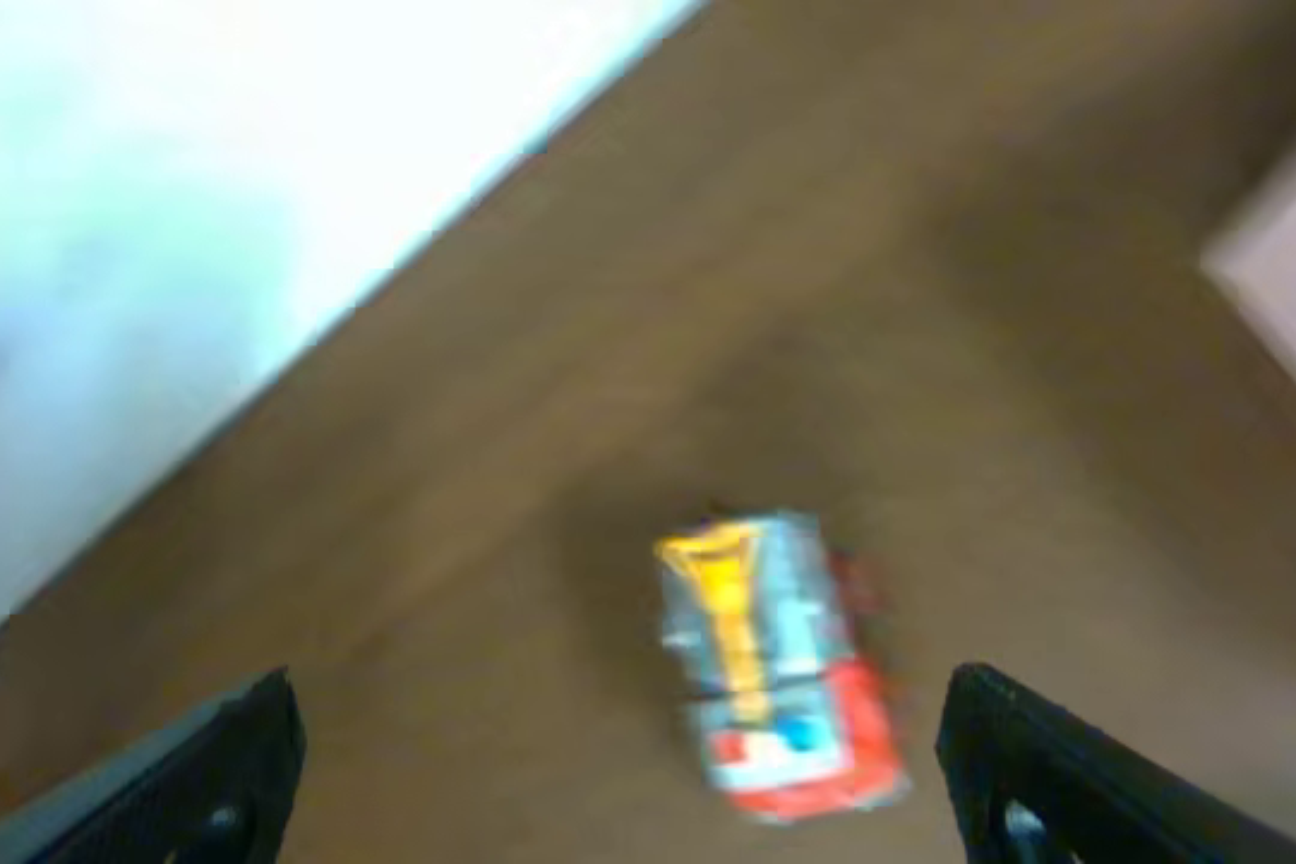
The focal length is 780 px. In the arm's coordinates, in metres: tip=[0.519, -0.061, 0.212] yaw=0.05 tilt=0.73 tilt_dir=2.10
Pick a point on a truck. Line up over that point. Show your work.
Truck: pixel (781, 661)
Going straight down, the gripper lands at: (819, 627)
Error right in the picture ≈ -0.010 m
Error up in the picture ≈ -0.009 m
Picture right, in the arm's axes = (cos(yaw), sin(yaw)) = (cos(0.05), sin(0.05)) = (0.999, 0.050)
Picture up, in the arm's axes = (-sin(yaw), cos(yaw)) = (-0.050, 0.999)
Move = error right × picture right + error up × picture up = -0.010 × (0.999, 0.050) + (-0.009) × (-0.050, 0.999) = (-0.010, -0.009) m
Goal = tip + move = (0.519, -0.061) + (-0.010, -0.009) = (0.509, -0.070) m
Distance to move = √((-0.010)² + (-0.009)²) = 0.013 m
Lined up already (within 0.02 m)? 0.013 < 0.02, so yes
